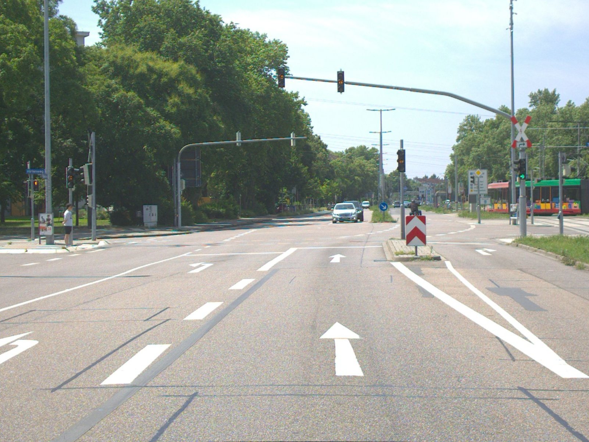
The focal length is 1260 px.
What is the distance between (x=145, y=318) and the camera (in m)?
17.3

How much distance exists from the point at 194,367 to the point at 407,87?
37624 mm

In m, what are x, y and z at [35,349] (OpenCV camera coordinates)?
(-2.81, 1.38, 13.72)

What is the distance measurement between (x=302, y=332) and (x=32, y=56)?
189ft

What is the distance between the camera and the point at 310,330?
15.1m

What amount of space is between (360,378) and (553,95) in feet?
127

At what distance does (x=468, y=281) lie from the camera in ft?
81.7

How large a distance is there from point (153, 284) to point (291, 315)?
7.78m

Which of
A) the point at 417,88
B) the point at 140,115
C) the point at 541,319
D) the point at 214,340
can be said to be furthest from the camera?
the point at 140,115

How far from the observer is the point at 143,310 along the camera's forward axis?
18740mm

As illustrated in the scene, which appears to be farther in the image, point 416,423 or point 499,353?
point 499,353

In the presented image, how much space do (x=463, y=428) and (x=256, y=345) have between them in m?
5.29

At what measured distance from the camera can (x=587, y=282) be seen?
2480 cm

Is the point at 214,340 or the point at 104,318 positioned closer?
the point at 214,340

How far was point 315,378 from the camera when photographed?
1106 centimetres

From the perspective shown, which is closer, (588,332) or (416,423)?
(416,423)

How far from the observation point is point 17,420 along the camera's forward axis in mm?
9091

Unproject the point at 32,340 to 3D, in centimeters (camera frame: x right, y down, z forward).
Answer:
(-304, 138, 1467)

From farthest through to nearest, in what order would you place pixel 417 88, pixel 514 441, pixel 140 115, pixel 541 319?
pixel 140 115 > pixel 417 88 > pixel 541 319 > pixel 514 441

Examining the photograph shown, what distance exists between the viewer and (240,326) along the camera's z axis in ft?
51.9

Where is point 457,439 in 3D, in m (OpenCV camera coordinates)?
(1.06, 1.42, 8.22)

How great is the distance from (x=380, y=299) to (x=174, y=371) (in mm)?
8771

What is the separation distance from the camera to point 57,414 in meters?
9.43
